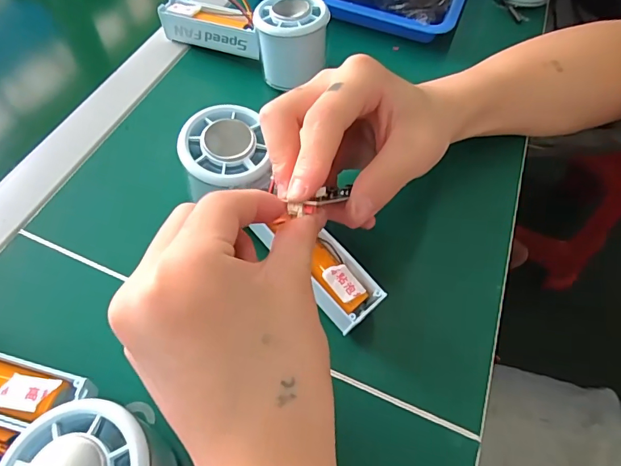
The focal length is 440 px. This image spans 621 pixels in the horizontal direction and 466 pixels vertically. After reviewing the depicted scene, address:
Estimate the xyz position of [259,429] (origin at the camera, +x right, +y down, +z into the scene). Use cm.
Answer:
(-1.7, 6.6, 15.3)

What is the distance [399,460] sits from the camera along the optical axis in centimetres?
23.3

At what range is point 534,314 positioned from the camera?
1154 millimetres

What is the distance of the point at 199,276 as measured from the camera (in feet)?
0.477

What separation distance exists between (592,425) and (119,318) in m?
0.412

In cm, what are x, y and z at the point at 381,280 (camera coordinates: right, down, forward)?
(4.3, 2.8, 27.6)

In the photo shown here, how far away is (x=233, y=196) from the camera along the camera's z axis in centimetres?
17.6

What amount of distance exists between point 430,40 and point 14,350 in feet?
1.295

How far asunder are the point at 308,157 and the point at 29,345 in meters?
0.190

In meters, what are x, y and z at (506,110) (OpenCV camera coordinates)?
(0.138, -0.087, 0.311)

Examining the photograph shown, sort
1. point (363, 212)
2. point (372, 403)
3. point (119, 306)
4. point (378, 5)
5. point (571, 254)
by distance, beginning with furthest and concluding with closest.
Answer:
point (571, 254)
point (378, 5)
point (372, 403)
point (363, 212)
point (119, 306)

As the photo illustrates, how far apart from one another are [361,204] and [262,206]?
54 millimetres

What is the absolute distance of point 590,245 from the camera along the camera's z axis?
0.969m

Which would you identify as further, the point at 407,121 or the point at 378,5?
the point at 378,5

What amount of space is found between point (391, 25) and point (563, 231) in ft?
2.441

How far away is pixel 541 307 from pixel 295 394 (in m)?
1.160

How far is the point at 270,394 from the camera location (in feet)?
0.504

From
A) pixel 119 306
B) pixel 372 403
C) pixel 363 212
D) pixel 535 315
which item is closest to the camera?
pixel 119 306

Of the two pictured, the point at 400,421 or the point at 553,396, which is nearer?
the point at 400,421

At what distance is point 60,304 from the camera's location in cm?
25.8

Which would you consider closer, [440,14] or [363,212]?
[363,212]

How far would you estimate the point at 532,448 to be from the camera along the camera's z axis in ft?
1.291

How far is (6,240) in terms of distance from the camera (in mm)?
273
